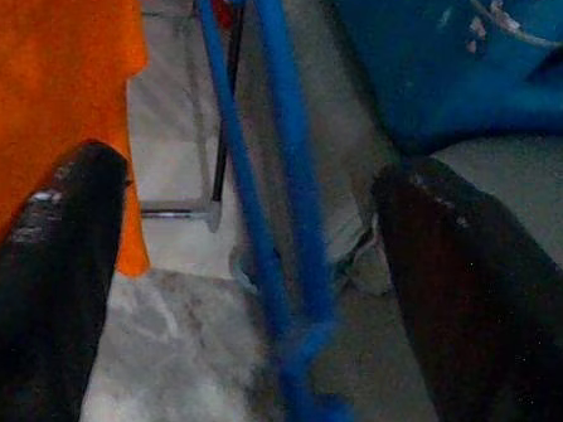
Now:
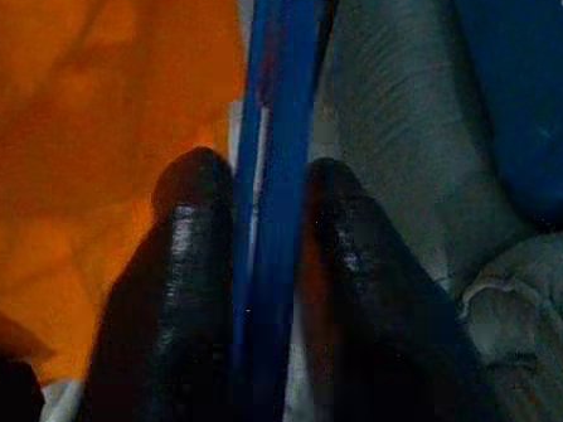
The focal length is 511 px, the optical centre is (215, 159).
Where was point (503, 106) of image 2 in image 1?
[380, 74]
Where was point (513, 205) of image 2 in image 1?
[398, 148]
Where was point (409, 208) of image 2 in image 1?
[323, 169]
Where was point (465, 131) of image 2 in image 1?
[356, 100]
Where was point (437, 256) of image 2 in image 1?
[349, 199]
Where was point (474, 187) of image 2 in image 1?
[368, 140]
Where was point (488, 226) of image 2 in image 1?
[382, 166]
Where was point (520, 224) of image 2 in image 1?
[405, 160]
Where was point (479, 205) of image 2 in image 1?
[374, 153]
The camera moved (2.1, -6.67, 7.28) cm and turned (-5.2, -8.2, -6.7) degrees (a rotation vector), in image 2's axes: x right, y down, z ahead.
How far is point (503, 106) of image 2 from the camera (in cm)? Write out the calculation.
In image 1: (380, 74)
Lens distortion: small
Corrected for the turn = (380, 74) rotated by (5.2, 8.2, 6.7) degrees = (482, 45)
Shift in y = 45 − 106 = -61 px
Pixels from centre = 45 − 159 = -114 px
Depth = (focal length × move down − pixels from centre × move ahead) / shift = (511 × (-6.67) − (-114) × 7.28) / (-61) = (-3408.37 − (-829.92)) / (-61) = -2578.45 / (-61) = 42.3 cm
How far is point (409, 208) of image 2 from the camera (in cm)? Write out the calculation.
In image 1: (323, 169)
Lens distortion: small
Corrected for the turn = (323, 169) rotated by (5.2, 8.2, 6.7) degrees = (403, 140)
Shift in y = 140 − 208 = -68 px
Pixels from centre = 140 − 159 = -19 px
Depth = (focal length × move down − pixels from centre × move ahead) / shift = (511 × (-6.67) − (-19) × 7.28) / (-68) = (-3408.37 − (-138.32)) / (-68) = -3270.05 / (-68) = 48.1 cm
